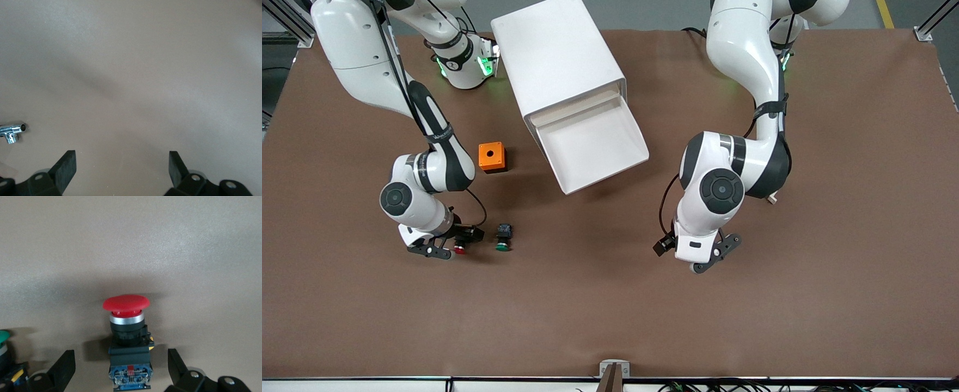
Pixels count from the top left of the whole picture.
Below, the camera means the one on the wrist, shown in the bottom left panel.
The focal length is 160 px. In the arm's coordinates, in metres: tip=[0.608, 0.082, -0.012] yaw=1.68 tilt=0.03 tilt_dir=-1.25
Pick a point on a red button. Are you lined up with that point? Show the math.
Red button: pixel (126, 336)
Spot straight below the gripper: (121, 351)
Offset right in the image: about 0.007 m
Offset up in the image: about 0.029 m
Image right, in the arm's axes = (cos(yaw), sin(yaw)) = (cos(1.68), sin(1.68)) = (-0.109, 0.994)
Image up, in the arm's axes = (-sin(yaw), cos(yaw)) = (-0.994, -0.109)
Move = offset right * image right + offset up * image up = 0.007 * (-0.109, 0.994) + 0.029 * (-0.994, -0.109) = (-0.030, 0.004) m
New position = tip + move = (0.608, 0.082) + (-0.030, 0.004) = (0.578, 0.086) m
Distance to move = sqrt((-0.030)^2 + 0.004^2) = 0.030 m
Lined up (within 0.02 m)? 0.030 >= 0.02, so no
